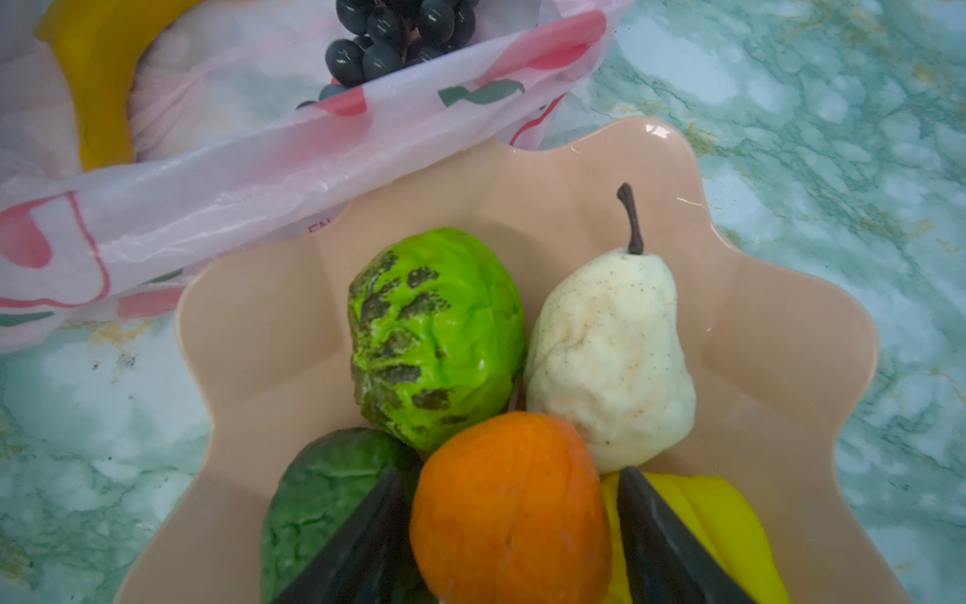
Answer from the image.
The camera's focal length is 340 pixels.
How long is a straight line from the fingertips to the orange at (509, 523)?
Close to 2.3 cm.
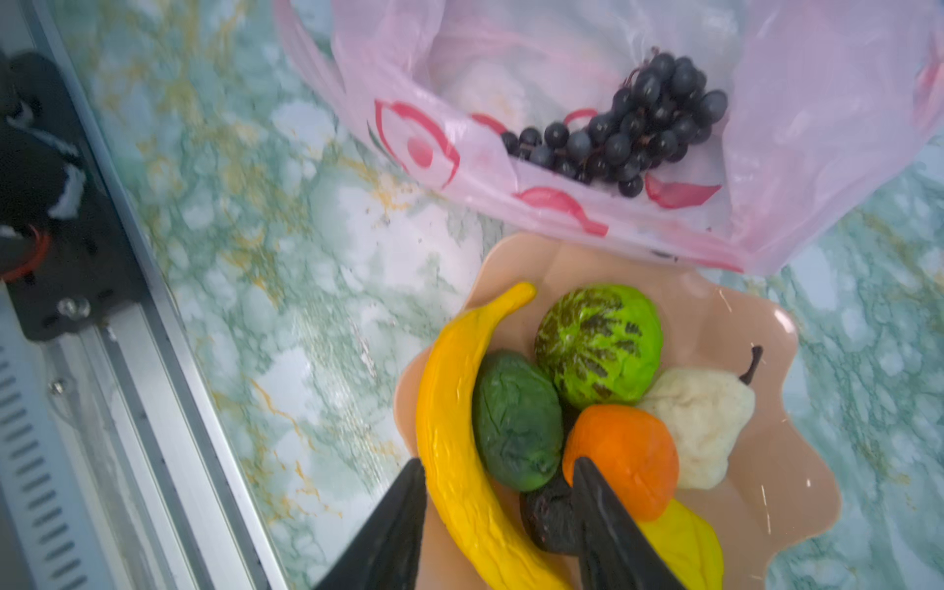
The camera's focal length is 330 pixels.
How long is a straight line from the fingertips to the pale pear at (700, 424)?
Close to 14.5 cm.
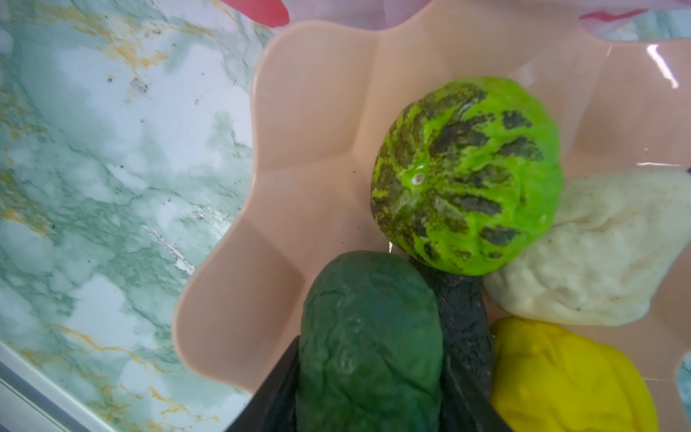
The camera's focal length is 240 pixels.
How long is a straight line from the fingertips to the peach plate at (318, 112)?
Close to 9.0 cm.
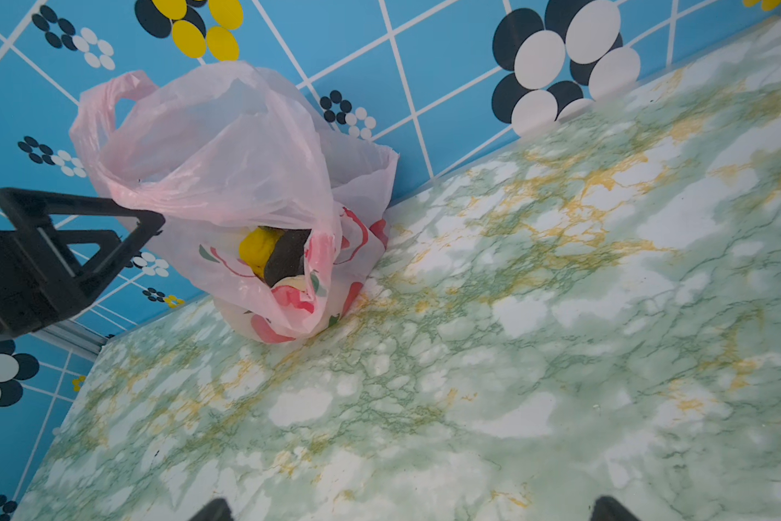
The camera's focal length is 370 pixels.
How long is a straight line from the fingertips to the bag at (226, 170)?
Close to 26.0 cm.
